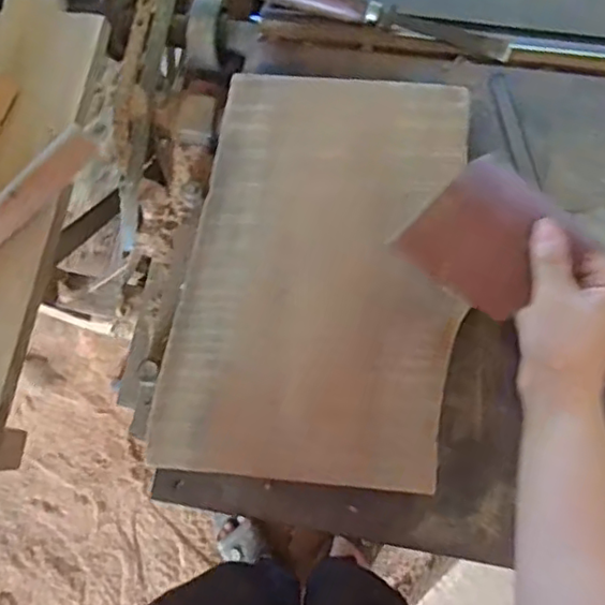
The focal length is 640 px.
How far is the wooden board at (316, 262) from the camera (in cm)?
55.4
